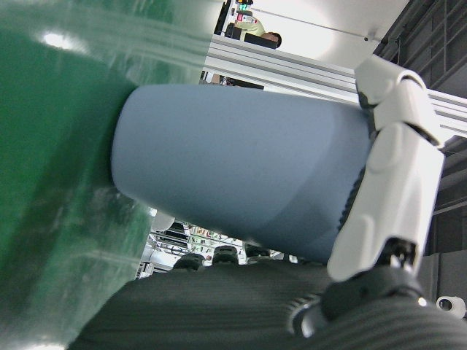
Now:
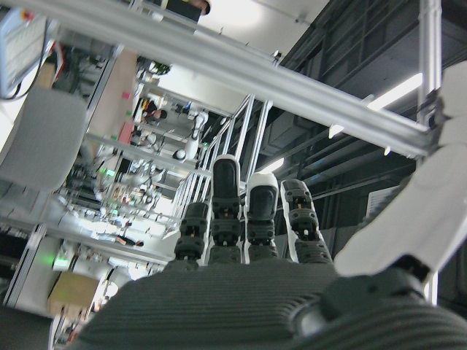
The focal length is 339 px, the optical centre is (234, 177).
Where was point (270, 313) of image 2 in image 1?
on the gripper
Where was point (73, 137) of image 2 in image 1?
hidden
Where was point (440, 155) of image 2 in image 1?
moved
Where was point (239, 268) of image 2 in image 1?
on the gripper
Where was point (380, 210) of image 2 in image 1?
on the gripper
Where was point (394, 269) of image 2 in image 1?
on the gripper
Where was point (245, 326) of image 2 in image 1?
on the gripper
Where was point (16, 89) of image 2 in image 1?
hidden
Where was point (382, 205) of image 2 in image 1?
on the gripper
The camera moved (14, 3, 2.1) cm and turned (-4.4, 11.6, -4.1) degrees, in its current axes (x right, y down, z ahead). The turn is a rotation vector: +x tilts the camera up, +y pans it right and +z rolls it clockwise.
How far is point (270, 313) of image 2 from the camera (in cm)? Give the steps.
In image 1: it moves with the camera, so can't triangulate
Estimated depth ≈ 9.8 cm
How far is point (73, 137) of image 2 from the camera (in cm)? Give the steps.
In image 1: hidden, so can't triangulate
Estimated depth ≈ 140.1 cm
